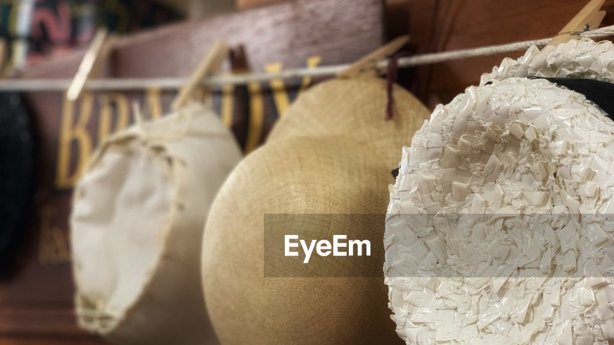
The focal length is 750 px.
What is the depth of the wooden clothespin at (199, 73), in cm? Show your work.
Edge pixels: (225, 42), (173, 110)
Actual span ~ 9.8 cm
Span in pixels = sqrt((225 - 173)**2 + (110 - 42)**2) = 86 px
Distance = focal length * actual span / span in pixels = 750 * 9.8 / 86 = 85.5 cm
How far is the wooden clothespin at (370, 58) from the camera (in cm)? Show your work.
Edge pixels: (342, 77), (410, 37)
Actual span ~ 7.7 cm
Span in pixels = sqrt((410 - 342)**2 + (77 - 37)**2) = 79 px
Distance = focal length * actual span / span in pixels = 750 * 7.7 / 79 = 73.1 cm
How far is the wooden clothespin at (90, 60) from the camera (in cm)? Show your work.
Edge pixels: (106, 29), (71, 101)
Actual span ~ 10.7 cm
Span in pixels = sqrt((106 - 71)**2 + (101 - 29)**2) = 80 px
Distance = focal length * actual span / span in pixels = 750 * 10.7 / 80 = 100.3 cm
